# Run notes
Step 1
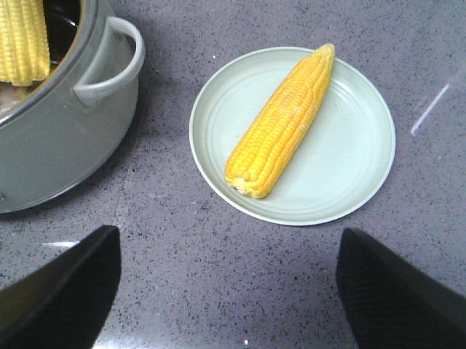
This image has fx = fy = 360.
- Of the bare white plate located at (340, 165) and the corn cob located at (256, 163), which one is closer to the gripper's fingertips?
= corn cob
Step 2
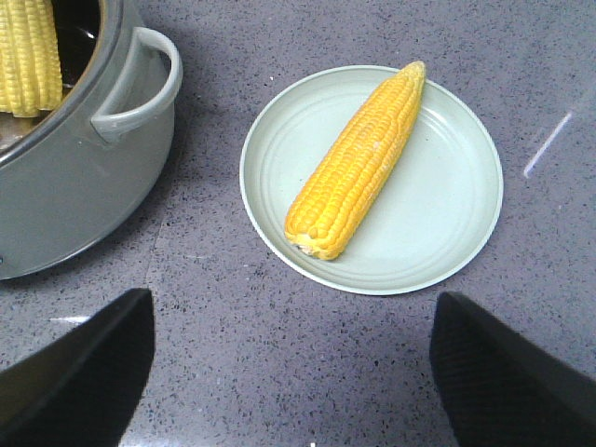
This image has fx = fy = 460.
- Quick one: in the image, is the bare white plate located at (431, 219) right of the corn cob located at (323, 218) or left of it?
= right
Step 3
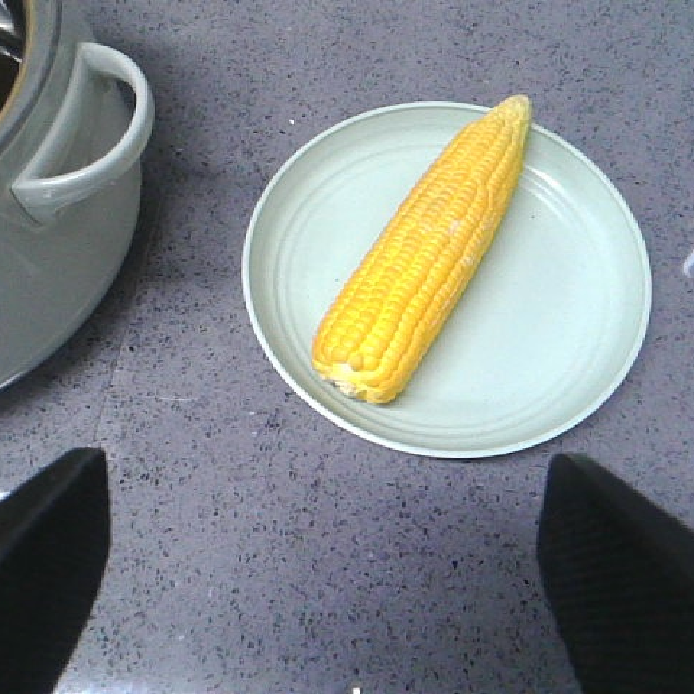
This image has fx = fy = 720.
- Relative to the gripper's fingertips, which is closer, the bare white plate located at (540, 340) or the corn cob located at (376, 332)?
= corn cob
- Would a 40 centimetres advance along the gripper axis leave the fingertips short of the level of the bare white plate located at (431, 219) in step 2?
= Nope
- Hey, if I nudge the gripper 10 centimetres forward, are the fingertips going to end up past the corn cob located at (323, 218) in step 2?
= Nope
